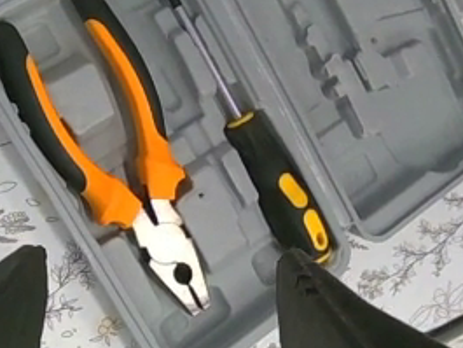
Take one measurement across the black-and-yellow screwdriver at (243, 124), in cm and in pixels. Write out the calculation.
Real size: about 2.2 cm
Edge pixels: (225, 134), (264, 114)
Size in the image = sqrt((264 - 225)^2 + (134 - 114)^2) = 44 px
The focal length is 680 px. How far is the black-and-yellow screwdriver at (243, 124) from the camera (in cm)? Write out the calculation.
Distance from the camera = focal length * real size / size in the image = 680 * 2.2 / 44 = 34.0 cm
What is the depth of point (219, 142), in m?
0.34
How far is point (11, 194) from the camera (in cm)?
31.7
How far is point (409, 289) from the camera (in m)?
0.40
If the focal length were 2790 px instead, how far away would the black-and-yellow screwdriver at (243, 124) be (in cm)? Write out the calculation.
Distance from the camera = focal length * real size / size in the image = 2790 * 2.2 / 44 = 139.5 cm
